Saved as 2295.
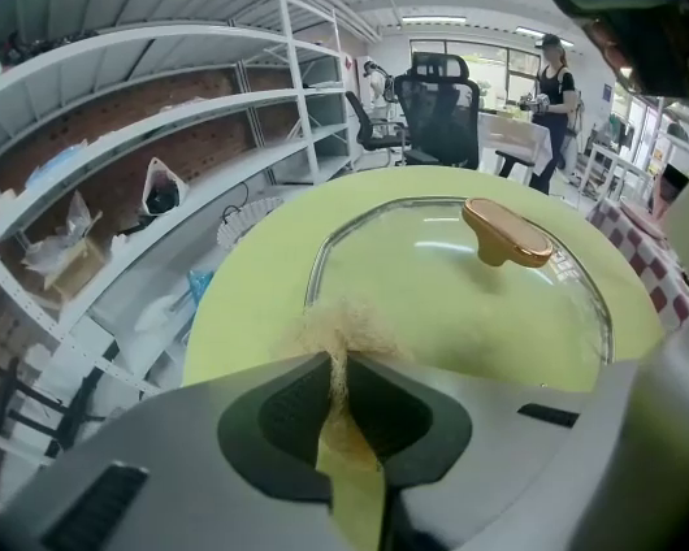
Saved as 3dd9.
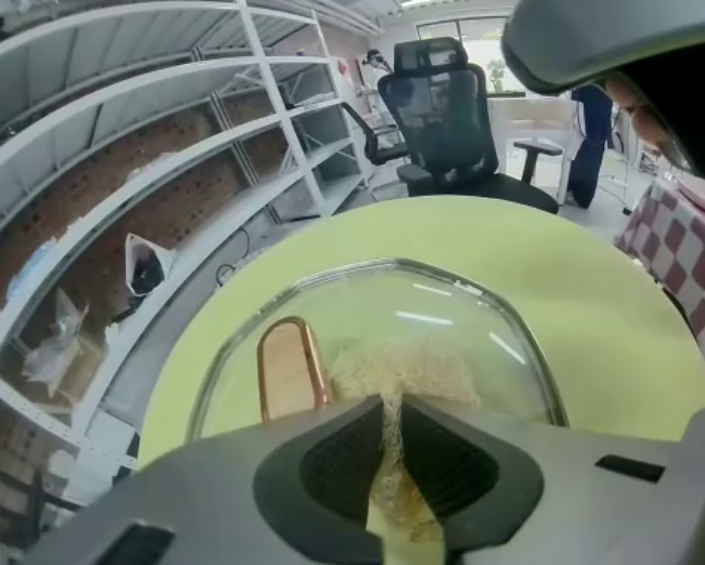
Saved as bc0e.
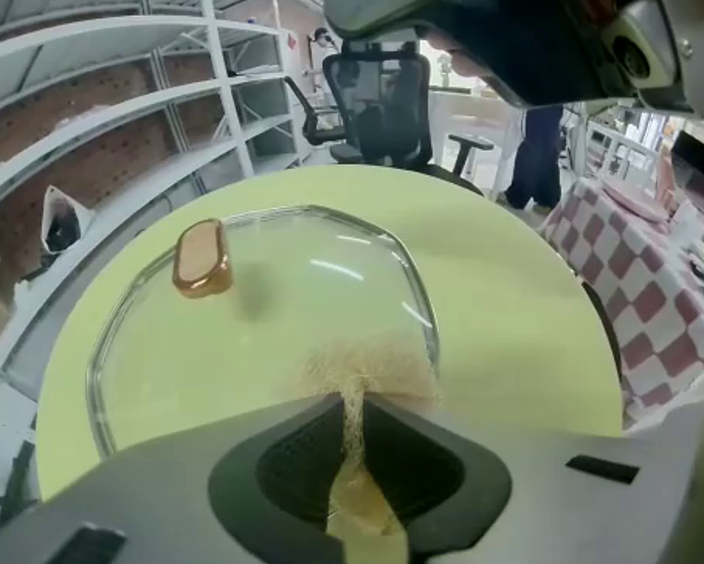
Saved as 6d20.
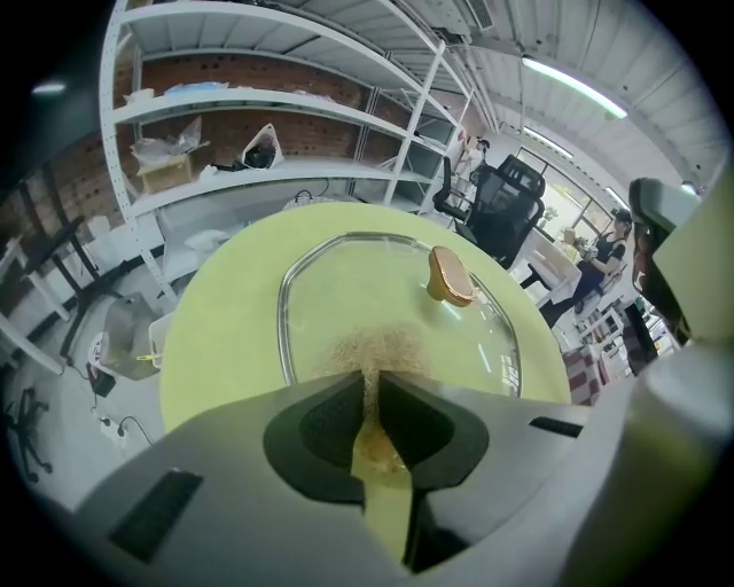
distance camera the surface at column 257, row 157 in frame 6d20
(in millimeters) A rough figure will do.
774mm.
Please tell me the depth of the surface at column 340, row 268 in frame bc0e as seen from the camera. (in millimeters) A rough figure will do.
215mm.
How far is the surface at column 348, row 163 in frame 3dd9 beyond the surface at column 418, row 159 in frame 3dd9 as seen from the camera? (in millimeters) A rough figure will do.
About 1570mm.
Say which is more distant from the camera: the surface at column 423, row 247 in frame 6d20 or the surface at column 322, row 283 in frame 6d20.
I'd go with the surface at column 423, row 247 in frame 6d20.
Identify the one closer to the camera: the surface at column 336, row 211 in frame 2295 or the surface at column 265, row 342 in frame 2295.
That would be the surface at column 265, row 342 in frame 2295.
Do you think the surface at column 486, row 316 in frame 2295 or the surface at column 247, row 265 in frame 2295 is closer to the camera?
Pretty sure it's the surface at column 486, row 316 in frame 2295.
